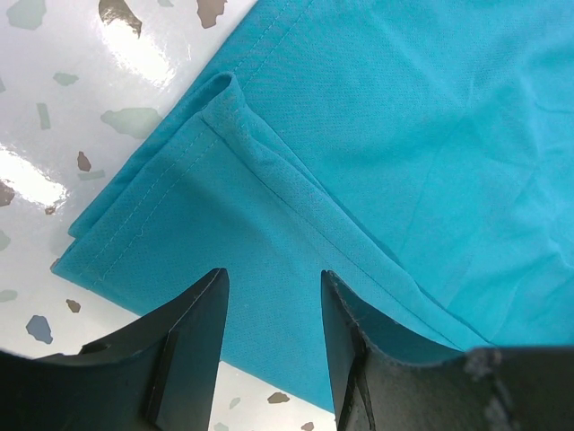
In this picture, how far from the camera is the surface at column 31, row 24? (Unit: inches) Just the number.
5.3
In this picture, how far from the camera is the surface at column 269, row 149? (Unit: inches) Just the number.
6.7
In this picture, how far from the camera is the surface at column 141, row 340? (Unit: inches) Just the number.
2.9
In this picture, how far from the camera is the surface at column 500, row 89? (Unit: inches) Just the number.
8.8
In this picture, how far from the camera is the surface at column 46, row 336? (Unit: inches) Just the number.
6.5
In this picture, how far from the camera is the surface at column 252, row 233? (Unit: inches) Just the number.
7.3
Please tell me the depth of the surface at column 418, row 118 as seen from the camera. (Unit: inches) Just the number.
8.1
